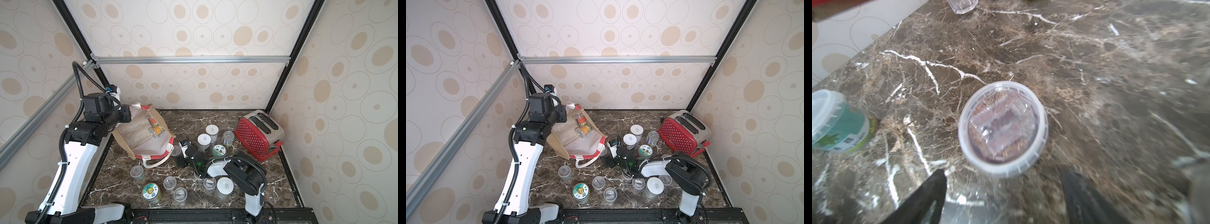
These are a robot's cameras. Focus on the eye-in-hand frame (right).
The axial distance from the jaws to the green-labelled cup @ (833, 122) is 7.5 cm.
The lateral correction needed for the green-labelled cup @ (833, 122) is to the left.
